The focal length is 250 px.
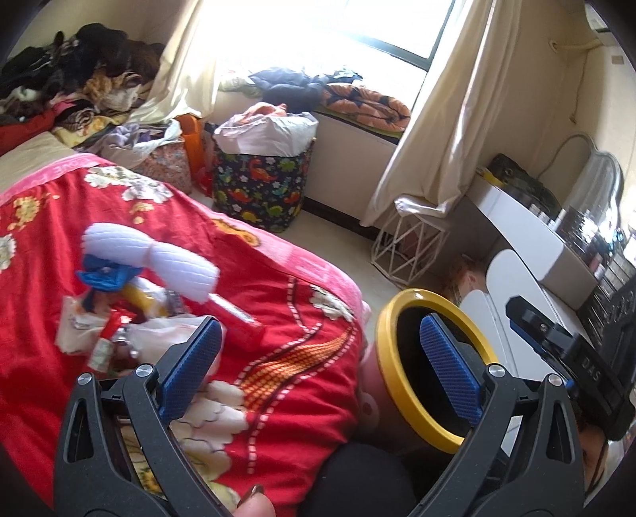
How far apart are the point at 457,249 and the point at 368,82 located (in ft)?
3.950

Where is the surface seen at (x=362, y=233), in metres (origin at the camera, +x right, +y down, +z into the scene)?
(0.293, -0.134, 1.583)

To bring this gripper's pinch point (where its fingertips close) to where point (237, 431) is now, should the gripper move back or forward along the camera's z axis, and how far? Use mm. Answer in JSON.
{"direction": "forward", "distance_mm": 23}

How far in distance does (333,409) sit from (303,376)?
50 millimetres

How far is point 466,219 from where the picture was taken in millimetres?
1275

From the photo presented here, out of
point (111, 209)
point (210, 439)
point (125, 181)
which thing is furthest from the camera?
point (125, 181)

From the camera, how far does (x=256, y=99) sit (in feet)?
4.329

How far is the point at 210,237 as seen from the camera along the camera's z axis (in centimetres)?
33.5

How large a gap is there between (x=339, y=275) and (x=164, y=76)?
1712mm

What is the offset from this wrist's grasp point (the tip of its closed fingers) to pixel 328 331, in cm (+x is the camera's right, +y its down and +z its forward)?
(1.5, 6.2, 16.6)

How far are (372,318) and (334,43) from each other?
82.17 inches

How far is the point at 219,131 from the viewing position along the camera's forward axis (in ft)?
3.423

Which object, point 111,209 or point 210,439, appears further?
point 111,209

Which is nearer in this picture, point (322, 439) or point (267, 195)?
point (322, 439)

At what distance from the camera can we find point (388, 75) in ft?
5.122

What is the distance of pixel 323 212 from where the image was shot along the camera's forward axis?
1.593 metres

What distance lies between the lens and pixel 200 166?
4.707 ft

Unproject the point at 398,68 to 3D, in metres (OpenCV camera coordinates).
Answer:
(0.663, -1.517, 1.513)

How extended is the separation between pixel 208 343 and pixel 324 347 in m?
0.199

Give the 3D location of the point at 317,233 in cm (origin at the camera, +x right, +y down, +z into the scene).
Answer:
(0.2, -12.2, 146.3)

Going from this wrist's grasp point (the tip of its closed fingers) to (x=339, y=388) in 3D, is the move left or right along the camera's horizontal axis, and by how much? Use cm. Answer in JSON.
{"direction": "right", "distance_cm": 2.5}

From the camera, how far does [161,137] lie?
3.333ft

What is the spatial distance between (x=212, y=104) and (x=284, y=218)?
94.8cm

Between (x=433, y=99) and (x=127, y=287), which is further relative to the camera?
(x=433, y=99)

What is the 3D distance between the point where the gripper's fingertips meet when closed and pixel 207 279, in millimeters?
132

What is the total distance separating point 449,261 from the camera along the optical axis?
1.412 meters

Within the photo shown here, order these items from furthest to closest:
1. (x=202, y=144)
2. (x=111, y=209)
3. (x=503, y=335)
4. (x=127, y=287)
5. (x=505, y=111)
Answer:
1. (x=202, y=144)
2. (x=505, y=111)
3. (x=503, y=335)
4. (x=111, y=209)
5. (x=127, y=287)
